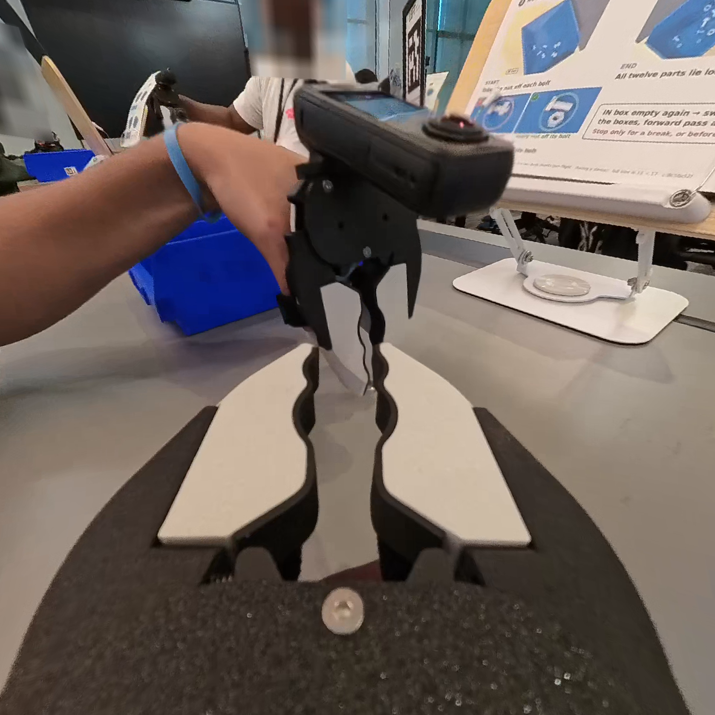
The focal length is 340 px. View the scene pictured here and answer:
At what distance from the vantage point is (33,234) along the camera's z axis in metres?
0.23

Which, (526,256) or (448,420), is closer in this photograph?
(448,420)

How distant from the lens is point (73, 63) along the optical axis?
2729 mm

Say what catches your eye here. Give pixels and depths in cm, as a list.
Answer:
- tabletop (558,451): 23.2 cm
- blue bin (209,274): 36.0 cm
- instruction board (629,75): 29.8 cm

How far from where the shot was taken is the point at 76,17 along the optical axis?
265.9 centimetres

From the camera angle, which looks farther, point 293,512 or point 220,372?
point 220,372

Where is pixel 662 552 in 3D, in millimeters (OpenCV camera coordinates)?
(156, 100, 175)

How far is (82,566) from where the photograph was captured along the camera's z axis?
0.06 m

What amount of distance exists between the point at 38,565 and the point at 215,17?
4460 millimetres

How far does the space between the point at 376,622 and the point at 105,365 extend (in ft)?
1.28

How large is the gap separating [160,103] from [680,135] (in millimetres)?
1975

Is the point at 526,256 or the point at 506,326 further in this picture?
the point at 526,256

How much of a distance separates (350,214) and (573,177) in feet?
0.79

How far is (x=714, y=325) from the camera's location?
1.202 feet

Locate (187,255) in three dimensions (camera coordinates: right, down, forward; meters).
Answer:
(-0.166, -0.098, 0.335)

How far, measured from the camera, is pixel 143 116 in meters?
1.81

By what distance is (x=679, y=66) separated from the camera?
0.28 m

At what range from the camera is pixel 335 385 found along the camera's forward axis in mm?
300
